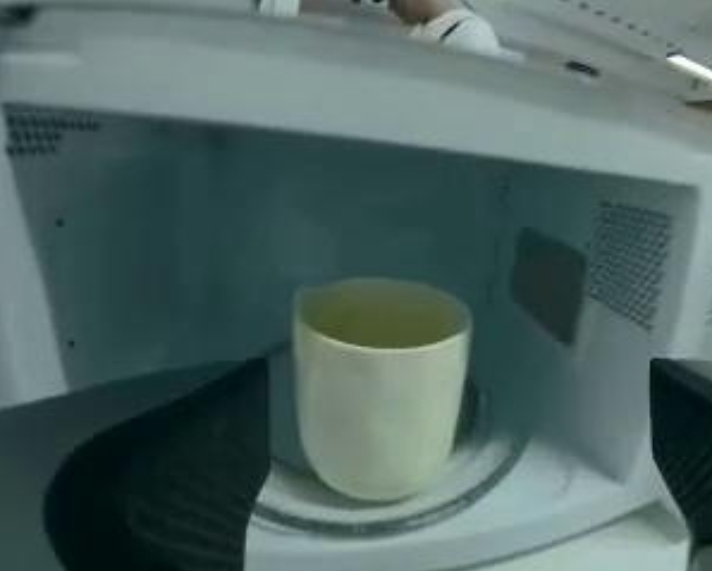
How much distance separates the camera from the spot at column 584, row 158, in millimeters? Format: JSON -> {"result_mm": 102}
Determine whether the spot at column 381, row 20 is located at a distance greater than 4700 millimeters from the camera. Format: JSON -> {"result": false}
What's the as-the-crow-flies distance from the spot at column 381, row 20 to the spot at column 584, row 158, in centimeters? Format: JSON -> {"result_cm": 416.4}
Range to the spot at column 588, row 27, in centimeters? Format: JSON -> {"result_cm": 268.3}
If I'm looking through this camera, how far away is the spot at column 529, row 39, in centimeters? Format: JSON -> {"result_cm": 300.9}
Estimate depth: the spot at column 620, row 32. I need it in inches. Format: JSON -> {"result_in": 104.4}
